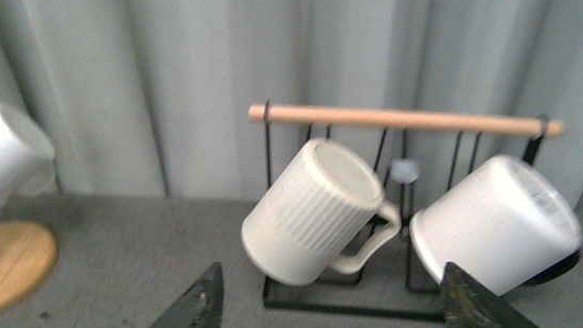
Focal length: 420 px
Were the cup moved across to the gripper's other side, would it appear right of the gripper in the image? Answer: Yes.
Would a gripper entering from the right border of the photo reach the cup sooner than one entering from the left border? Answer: No.
